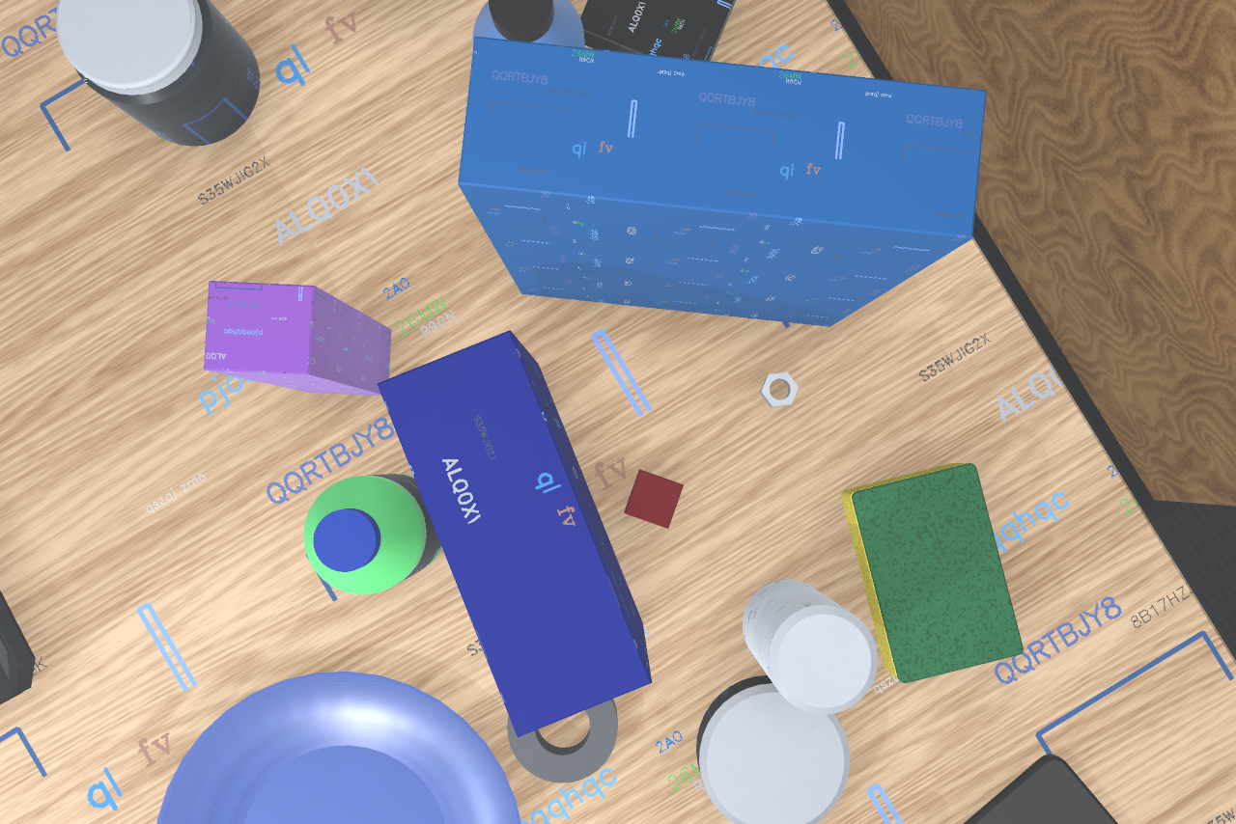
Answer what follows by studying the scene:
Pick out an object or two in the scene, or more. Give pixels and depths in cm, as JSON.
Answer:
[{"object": "sponge", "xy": [932, 572], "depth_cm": 69.0}, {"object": "box", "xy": [294, 339], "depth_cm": 54.6}]

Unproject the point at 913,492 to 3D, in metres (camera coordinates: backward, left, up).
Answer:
(-0.691, -0.166, -0.045)

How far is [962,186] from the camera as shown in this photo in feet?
1.44

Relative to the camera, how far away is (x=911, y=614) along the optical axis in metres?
0.69

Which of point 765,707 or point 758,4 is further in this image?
point 758,4

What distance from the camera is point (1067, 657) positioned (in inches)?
28.65

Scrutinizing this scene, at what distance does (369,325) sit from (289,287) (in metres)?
0.12

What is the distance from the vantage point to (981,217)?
1.53 metres

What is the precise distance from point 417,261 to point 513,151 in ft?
1.01

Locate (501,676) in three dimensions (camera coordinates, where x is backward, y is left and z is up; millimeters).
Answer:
(-532, 50, -114)

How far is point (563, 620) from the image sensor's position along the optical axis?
1.748 ft

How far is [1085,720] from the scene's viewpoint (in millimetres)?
726

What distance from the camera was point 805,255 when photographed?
50.7cm

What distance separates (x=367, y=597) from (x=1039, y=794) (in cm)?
40.9

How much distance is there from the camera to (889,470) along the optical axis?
73.2 cm

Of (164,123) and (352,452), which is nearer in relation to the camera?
(164,123)

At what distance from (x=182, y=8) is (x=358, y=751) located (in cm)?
42.1

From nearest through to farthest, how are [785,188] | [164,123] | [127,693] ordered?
1. [785,188]
2. [164,123]
3. [127,693]
